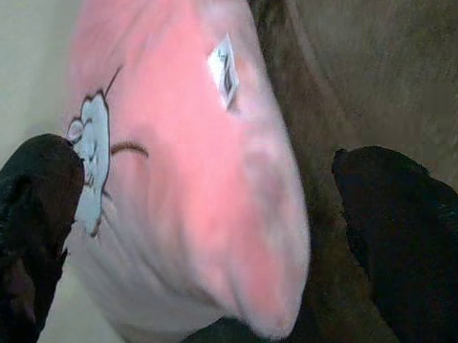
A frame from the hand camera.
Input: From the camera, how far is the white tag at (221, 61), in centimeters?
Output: 16.0 cm
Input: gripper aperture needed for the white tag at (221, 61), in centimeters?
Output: 1.0 cm
